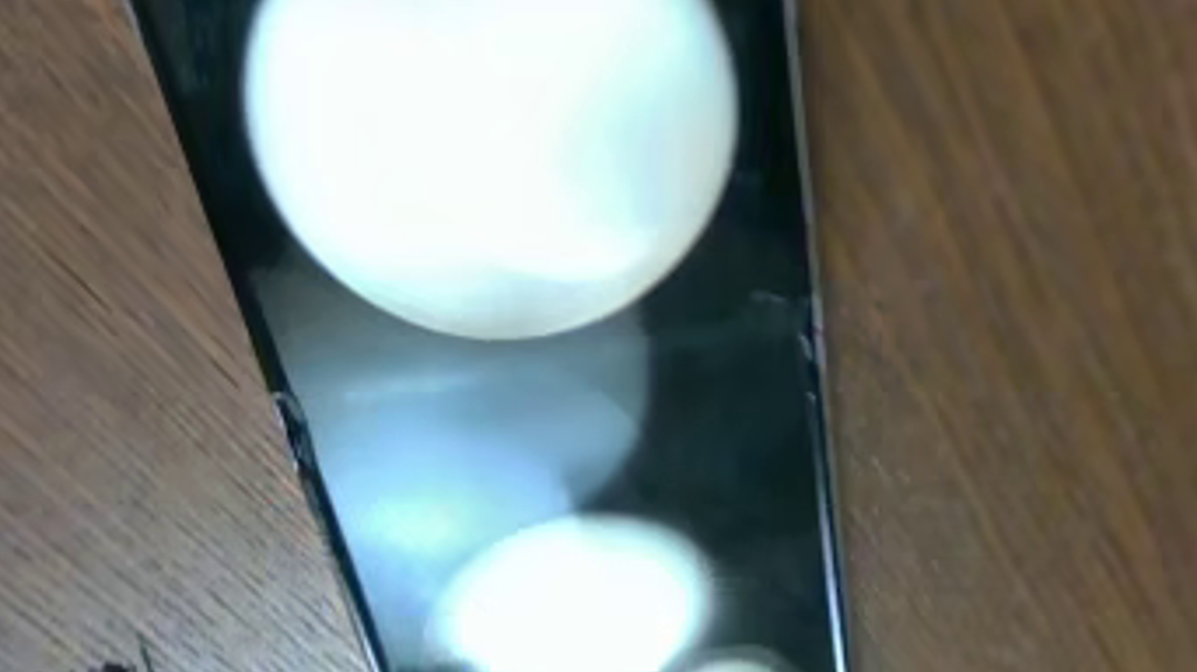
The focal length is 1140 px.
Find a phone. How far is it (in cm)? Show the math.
Location: (568, 467)
Endpoints: (231, 282), (809, 232)
Span in the image = √((809 − 231)² + (282 − 232)²) = 580 px
Physical span ≈ 7.3 cm
Distance from the camera = focal length × physical span / span in the image = 1140 × 7.3 / 580 = 14.3 cm
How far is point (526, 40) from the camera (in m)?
0.13
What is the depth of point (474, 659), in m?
0.17
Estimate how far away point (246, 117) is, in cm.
13.0
